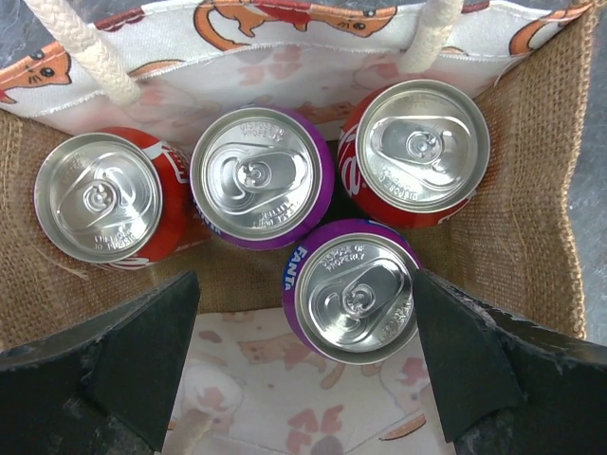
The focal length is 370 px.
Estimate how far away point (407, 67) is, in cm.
13.4
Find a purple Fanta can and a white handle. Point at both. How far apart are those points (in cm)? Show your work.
Purple Fanta can: at (262, 175), depth ≈ 14.9 cm
White handle: at (81, 40), depth ≈ 11.2 cm
Gap in the image plane ≈ 6.2 cm
Depth gap = 14.9 - 11.2 = 3.7 cm
Total distance = √(gap in the image plane² + depth gap²) = √(6.2² + 3.7²) = 7.2 cm
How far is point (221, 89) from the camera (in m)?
0.161
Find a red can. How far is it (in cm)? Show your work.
Pixel: (413, 149)
Opposite edges: (338, 154), (488, 154)
Apparent span = 488 - 338 = 150 px
Real span ≈ 6.0 cm
Depth = focal length · real span / apparent span = 370 · 6.0 / 150 = 14.8 cm
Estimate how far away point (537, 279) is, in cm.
13.0
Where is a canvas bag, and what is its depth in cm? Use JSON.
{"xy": [506, 248], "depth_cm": 14.5}
